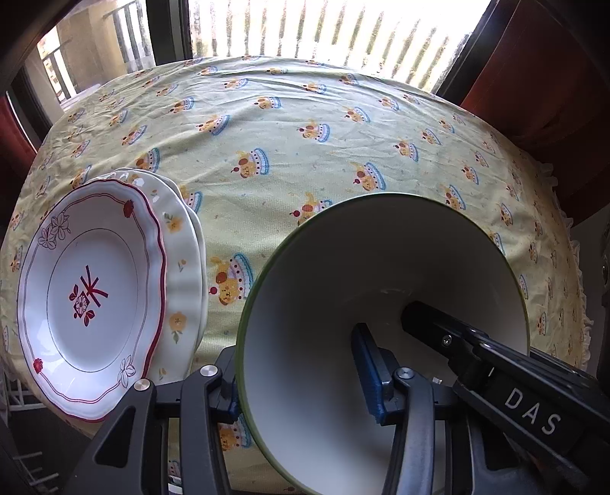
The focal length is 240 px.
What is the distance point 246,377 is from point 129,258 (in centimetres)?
12.8

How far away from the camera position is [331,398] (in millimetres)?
107

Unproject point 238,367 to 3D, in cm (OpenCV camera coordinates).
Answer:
(-2.4, 3.5, 7.4)

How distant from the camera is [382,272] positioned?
0.393ft

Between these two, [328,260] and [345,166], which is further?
[345,166]

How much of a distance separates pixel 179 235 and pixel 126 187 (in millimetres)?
63

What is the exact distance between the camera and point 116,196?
124mm

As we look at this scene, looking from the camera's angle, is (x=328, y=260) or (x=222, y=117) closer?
(x=328, y=260)

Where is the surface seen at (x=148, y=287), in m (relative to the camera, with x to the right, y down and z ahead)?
(-0.091, 0.012, 0.112)

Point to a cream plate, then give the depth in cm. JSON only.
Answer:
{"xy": [183, 248], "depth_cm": 12.8}

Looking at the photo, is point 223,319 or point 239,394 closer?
point 239,394

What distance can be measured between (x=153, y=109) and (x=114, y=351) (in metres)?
0.309

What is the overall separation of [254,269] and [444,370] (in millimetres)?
149

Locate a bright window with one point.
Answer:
(324,30)

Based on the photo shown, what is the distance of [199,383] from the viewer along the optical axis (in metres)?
0.070

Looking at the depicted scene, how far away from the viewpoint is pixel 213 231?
179 mm

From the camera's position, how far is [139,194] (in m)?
0.125

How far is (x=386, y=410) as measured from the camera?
6.5cm

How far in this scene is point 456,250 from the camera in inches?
3.98
